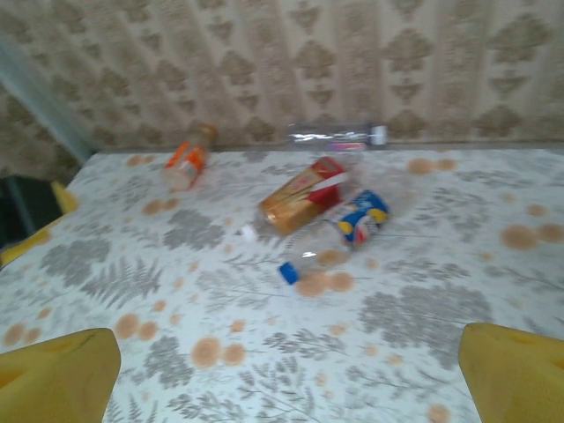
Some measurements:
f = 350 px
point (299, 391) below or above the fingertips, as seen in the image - below
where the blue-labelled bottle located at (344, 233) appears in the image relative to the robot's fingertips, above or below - above
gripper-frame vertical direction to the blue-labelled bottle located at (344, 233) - down
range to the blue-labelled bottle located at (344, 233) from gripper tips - 37.8 cm
